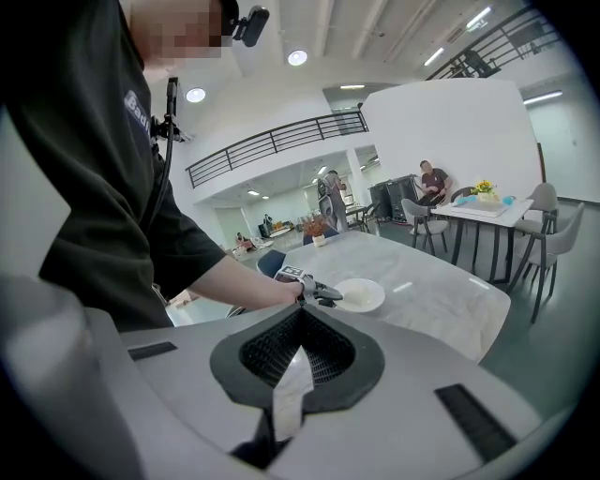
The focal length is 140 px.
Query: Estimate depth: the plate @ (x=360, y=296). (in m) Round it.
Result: 0.4 meters
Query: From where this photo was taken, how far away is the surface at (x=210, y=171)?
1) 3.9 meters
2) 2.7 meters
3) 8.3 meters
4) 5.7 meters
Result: 1)
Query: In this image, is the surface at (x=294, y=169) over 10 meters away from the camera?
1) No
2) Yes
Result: 1)
